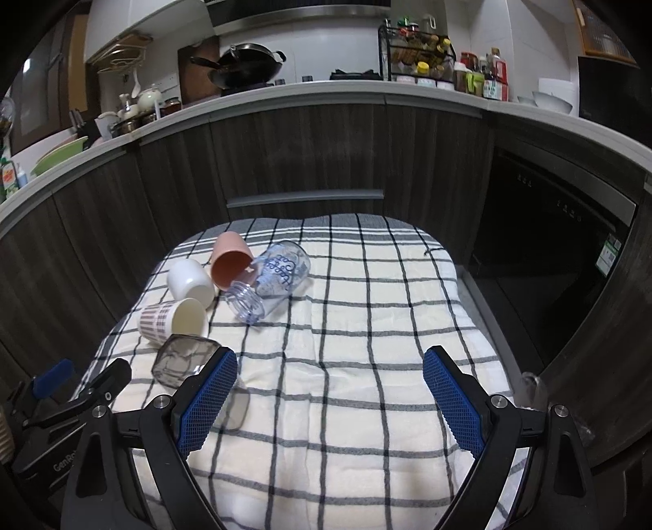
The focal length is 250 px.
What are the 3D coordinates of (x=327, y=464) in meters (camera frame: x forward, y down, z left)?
(0.184, 0.168, 0.001)

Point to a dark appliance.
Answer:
[550, 245]

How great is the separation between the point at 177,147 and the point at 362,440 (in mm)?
1017

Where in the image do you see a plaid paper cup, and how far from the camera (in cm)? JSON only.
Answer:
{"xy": [173, 319], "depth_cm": 25.1}

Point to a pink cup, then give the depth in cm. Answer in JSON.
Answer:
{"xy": [232, 264], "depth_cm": 38.7}

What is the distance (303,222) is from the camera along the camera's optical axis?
0.56 m

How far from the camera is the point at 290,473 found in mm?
177

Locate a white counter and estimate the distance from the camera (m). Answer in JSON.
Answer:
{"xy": [326, 88], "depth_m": 0.602}

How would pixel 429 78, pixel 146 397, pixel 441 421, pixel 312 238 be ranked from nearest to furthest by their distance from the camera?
pixel 441 421, pixel 146 397, pixel 312 238, pixel 429 78

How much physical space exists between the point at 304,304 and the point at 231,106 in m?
0.73

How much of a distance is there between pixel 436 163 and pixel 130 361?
0.99 m

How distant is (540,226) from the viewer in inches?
19.71

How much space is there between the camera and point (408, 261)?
0.42 meters

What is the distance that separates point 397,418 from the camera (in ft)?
0.71

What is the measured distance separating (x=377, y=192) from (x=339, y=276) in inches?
22.39

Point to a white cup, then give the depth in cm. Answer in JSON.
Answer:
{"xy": [190, 281], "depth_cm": 31.5}

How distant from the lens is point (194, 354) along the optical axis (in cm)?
18.6

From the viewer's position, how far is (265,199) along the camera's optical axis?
0.87 meters

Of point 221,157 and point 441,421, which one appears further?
point 221,157

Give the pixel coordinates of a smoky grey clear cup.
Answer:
(183,359)

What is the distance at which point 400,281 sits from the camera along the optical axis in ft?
1.25

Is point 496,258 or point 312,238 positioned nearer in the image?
point 312,238

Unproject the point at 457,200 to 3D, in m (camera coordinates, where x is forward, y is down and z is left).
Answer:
(0.844, -0.308, -0.498)
